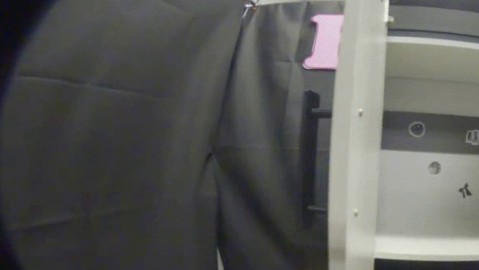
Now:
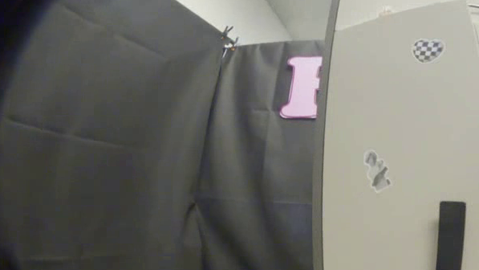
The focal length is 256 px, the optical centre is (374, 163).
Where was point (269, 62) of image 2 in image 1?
[292, 19]
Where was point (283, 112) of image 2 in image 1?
[306, 63]
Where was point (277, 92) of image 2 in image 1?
[300, 46]
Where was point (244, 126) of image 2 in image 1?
[266, 77]
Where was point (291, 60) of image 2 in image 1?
[315, 17]
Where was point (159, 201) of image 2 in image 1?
[177, 149]
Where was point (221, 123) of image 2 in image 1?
[243, 74]
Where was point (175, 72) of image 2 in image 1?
[199, 25]
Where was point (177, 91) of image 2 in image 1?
[200, 43]
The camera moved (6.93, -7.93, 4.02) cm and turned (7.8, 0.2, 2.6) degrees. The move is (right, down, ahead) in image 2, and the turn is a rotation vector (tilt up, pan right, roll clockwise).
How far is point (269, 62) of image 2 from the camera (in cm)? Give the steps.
In image 1: (292, 19)
Lens distortion: too large to triangulate
Depth ≈ 103.7 cm
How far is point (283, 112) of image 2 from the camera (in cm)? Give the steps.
In image 1: (306, 63)
Lens distortion: too large to triangulate
Depth ≈ 98.6 cm
